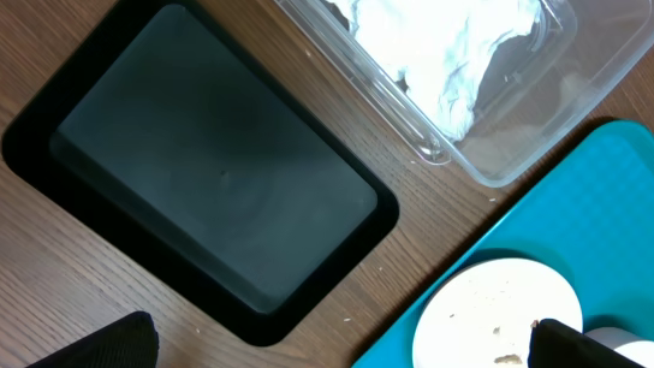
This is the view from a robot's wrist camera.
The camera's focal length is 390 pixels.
Does reaching the teal tray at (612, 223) mean moving the hand left or right?
A) left B) right

B)

Estimate the camera's range to the teal tray.
A) 73.2 cm B) 129.1 cm C) 41.5 cm

C)

